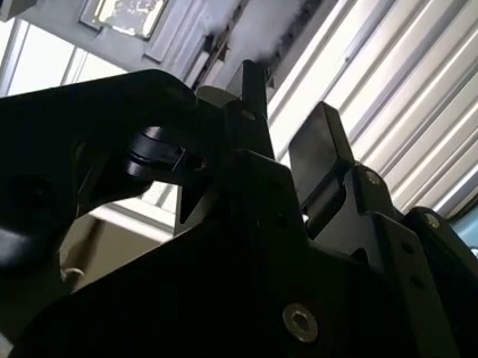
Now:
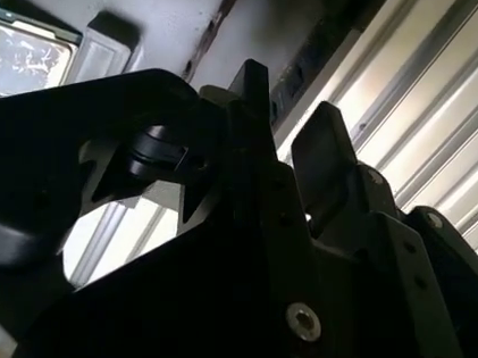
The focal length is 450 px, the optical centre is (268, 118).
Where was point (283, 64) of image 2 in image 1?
[296, 8]
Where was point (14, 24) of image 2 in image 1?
out of view
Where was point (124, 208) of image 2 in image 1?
hidden
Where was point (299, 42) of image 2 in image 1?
out of view
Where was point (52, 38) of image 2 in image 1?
out of view
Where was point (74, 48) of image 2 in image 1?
out of view
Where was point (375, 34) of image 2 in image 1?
out of view
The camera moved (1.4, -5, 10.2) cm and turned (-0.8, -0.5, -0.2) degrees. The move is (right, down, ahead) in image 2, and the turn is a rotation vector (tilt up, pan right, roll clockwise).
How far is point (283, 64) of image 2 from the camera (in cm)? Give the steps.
Same point in image 1: (296, 8)
Lens distortion: small
Without the rotation = (296, 8) rotated by (0.8, 0.5, 0.2) degrees = (300, 1)
Parallax in y = 1 - 64 = -63 px
Pixels from centre = 1 - 118 = -117 px
Depth = (focal length × move down - pixels from centre × move ahead) / parallax = (450 × (-5) - (-117) × 10.2) / (-63) = (-2250 - (-1193.4)) / (-63) = -1056.6 / (-63) = 16.8 cm
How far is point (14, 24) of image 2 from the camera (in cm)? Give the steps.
Same point in image 1: out of view, so can't triangulate
Depth by eye ≈ 15.8 cm
